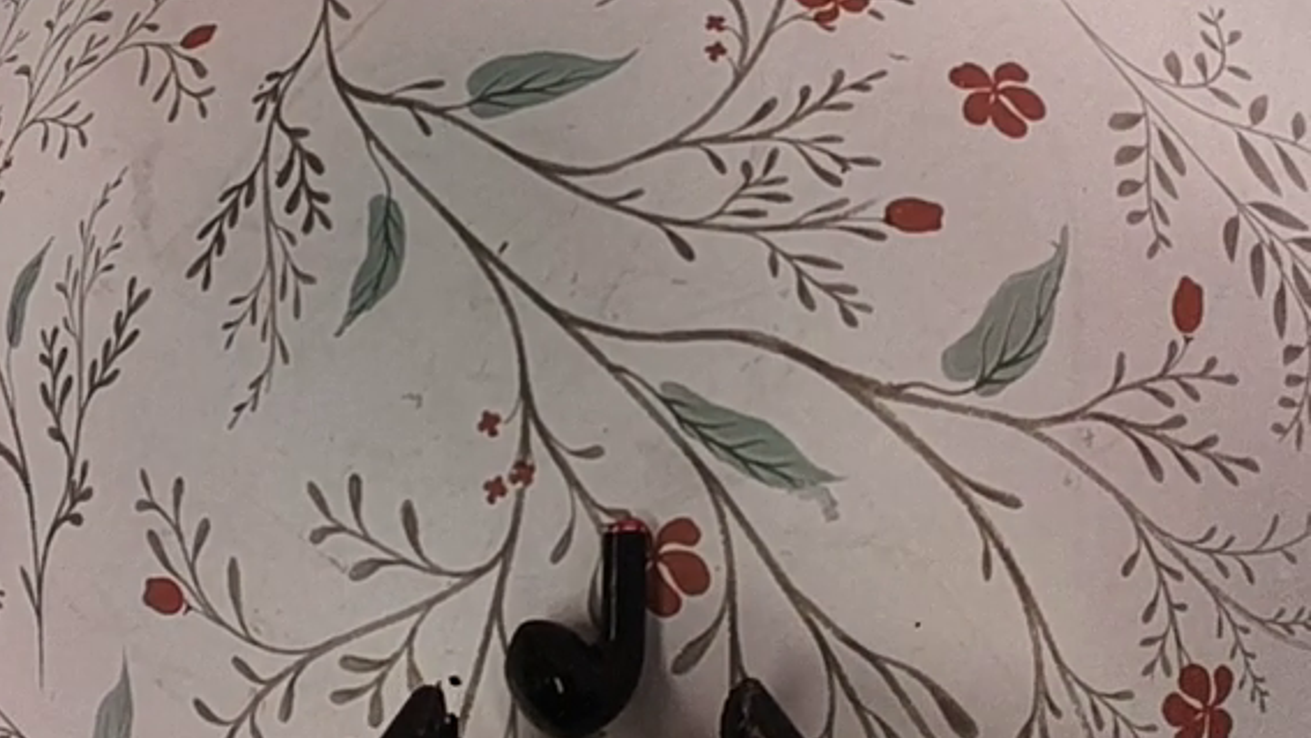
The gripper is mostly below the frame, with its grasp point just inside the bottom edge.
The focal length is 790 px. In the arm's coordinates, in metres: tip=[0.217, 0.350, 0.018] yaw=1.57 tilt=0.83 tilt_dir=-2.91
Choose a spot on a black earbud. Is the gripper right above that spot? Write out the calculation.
Black earbud: at (583, 660)
Going straight down, the gripper lands at: (598, 709)
Gap right in the picture ≈ -0.002 m
Gap up in the picture ≈ 0.007 m
Picture right, in the arm's axes = (cos(yaw), sin(yaw)) = (cos(1.57), sin(1.57)) = (0.001, 1.000)
Picture up, in the arm's axes = (-sin(yaw), cos(yaw)) = (-1.000, 0.001)
Move = gap right · picture right + gap up · picture up = -0.002 · (0.001, 1.000) + 0.007 · (-1.000, 0.001) = (-0.007, -0.002) m
Goal = tip + move = (0.217, 0.350) + (-0.007, -0.002) = (0.210, 0.348) m
Length of the move = √((-0.007)² + (-0.002)²) = 0.007 m
Lined up (within 0.02 m)? 0.007 < 0.02, so yes
